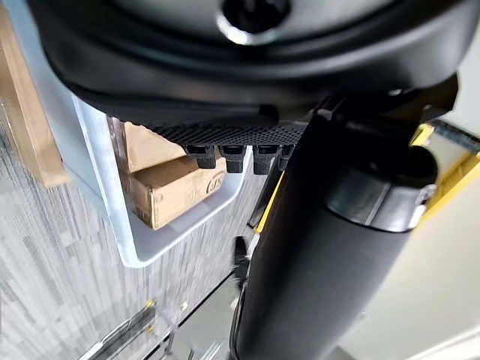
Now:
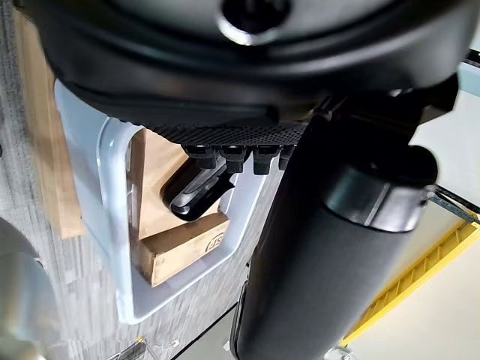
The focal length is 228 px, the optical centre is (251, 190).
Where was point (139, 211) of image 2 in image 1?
[125, 135]
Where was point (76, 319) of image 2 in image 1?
[82, 283]
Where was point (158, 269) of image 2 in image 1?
[158, 208]
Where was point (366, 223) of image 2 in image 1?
on the gripper
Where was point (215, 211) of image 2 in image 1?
hidden
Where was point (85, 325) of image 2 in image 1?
[92, 290]
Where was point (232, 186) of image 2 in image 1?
hidden
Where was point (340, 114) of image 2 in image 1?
on the gripper
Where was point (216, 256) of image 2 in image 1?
[218, 199]
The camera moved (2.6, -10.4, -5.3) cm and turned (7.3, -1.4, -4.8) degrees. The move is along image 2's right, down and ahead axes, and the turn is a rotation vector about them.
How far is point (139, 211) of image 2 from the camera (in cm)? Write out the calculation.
Match in image 1: (125, 135)
Lens distortion: small
Without the rotation = (125, 135) rotated by (-7.3, 1.4, 4.8) degrees = (139, 156)
Disparity in y = 156 - 211 = -55 px
Pixels from centre = 156 - 190 = -34 px
Depth = (focal length · move down - pixels from centre · move ahead) / disparity = (228 · (-10.4) - (-34) · (-5.3)) / (-55) = (-2371.2 - 180.2) / (-55) = -2551.4 / (-55) = 46.4 cm
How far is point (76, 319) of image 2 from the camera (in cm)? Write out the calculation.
Match in image 1: (82, 283)
Lens distortion: small
Without the rotation = (82, 283) rotated by (-7.3, 1.4, 4.8) degrees = (72, 301)
Disparity in y = 301 - 319 = -18 px
Pixels from centre = 301 - 190 = 111 px
Depth = (focal length · move down - pixels from centre · move ahead) / disparity = (228 · (-10.4) - 111 · (-5.3)) / (-18) = (-2371.2 - (-588.3)) / (-18) = -1782.9 / (-18) = 99.1 cm
